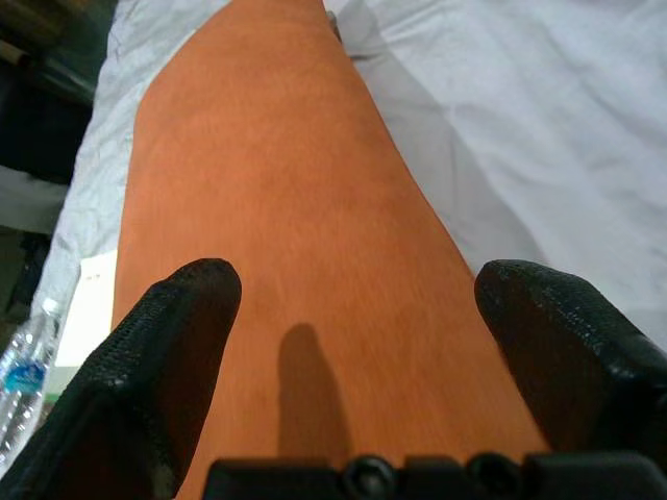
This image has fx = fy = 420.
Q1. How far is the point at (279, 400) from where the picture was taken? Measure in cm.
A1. 13.0 centimeters

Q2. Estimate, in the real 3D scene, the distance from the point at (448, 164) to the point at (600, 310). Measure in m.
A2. 0.195 meters

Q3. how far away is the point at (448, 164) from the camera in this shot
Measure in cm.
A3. 25.3 centimeters

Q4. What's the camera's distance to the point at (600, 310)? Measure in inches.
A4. 2.7 inches

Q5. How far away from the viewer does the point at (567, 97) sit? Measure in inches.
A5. 8.6 inches

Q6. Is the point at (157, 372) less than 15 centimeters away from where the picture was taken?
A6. yes

